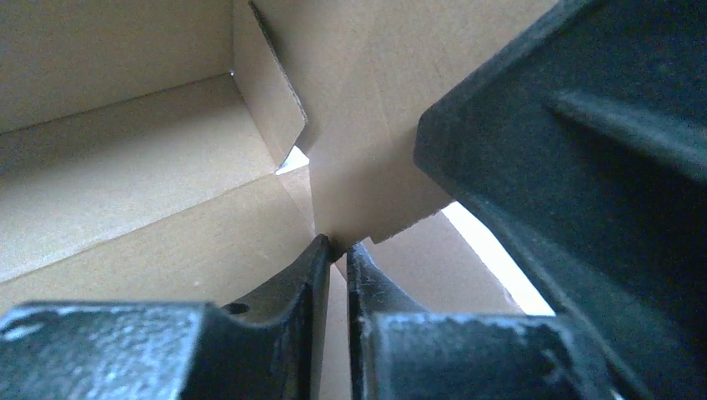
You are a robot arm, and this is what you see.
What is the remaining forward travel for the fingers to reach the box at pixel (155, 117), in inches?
1.6 inches.

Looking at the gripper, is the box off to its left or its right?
Left.

